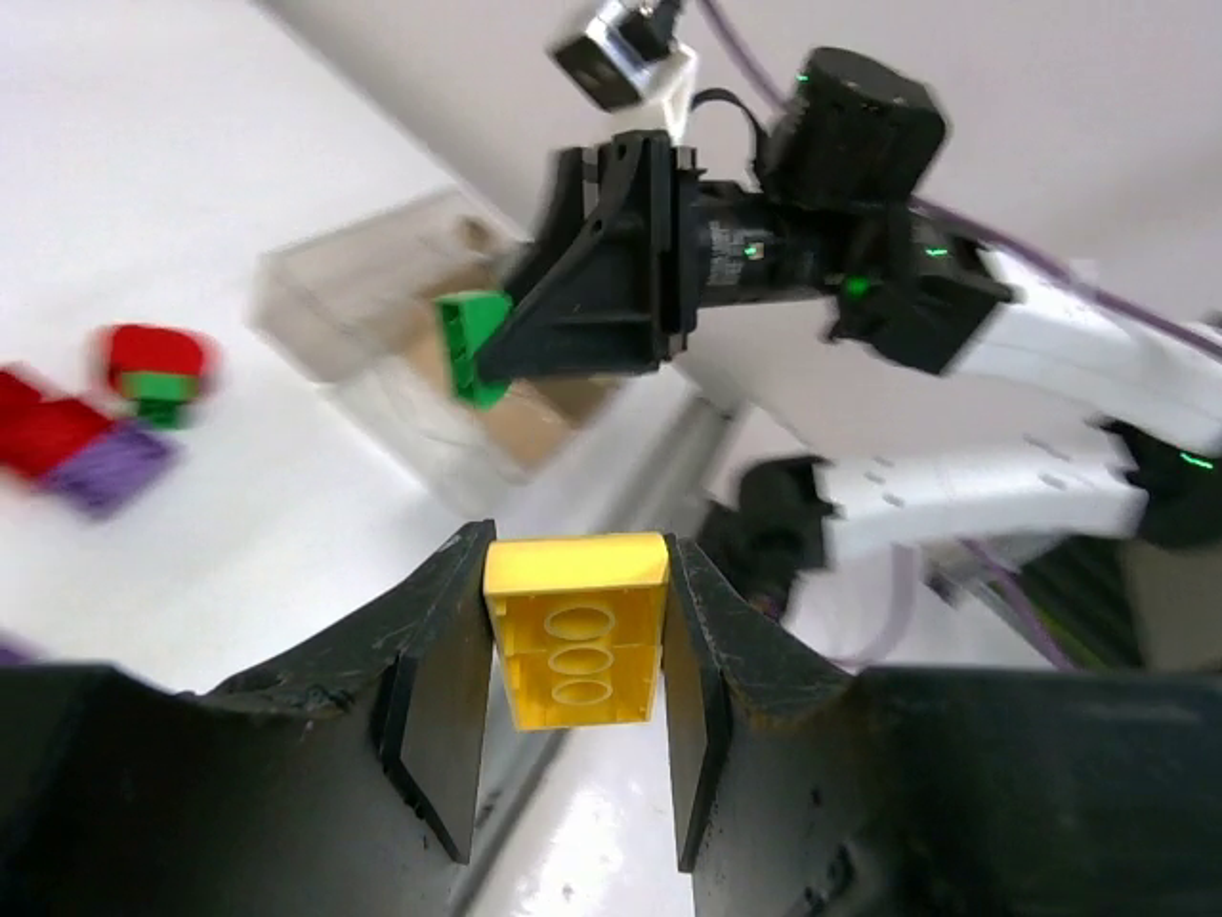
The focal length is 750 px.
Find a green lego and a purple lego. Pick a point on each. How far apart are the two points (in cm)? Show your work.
Green lego: at (468, 316), depth ~ 31.5 cm
Purple lego: at (121, 463), depth ~ 41.6 cm
Offset across the image ~ 22.3 cm
Depth offset = 41.6 - 31.5 = 10.1 cm
Distance = sqrt(offset across the image**2 + depth offset**2) = sqrt(22.3**2 + 10.1**2) = 24.5 cm
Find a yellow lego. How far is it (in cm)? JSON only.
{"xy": [575, 602], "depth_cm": 12.9}
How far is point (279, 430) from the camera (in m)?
0.51
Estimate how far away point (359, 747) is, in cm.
6.5
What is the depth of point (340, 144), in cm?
72.4
